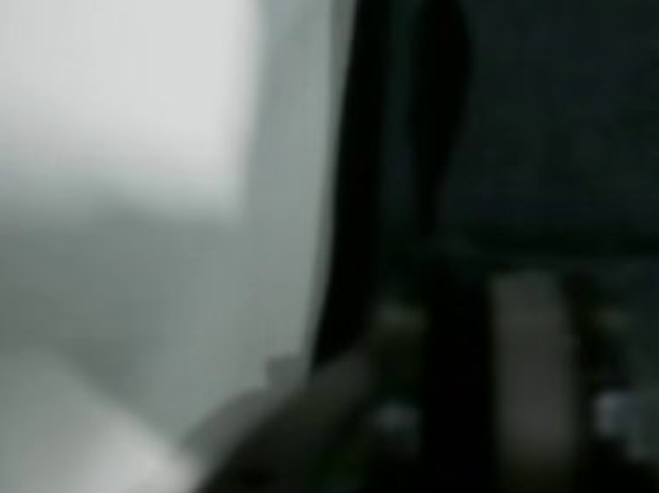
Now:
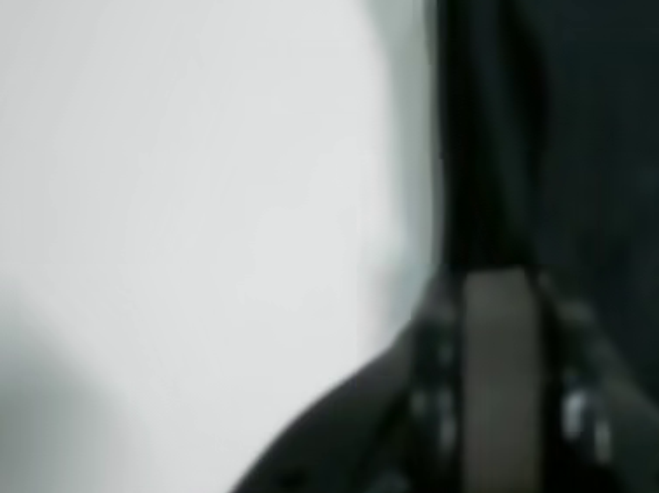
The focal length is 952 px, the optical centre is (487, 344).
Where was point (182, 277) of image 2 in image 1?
out of view
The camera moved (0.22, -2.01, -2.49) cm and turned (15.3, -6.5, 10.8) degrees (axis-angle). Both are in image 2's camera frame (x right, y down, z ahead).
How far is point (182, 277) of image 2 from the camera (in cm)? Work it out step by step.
Match in image 1: out of view, so can't triangulate
Depth ≈ 23.9 cm
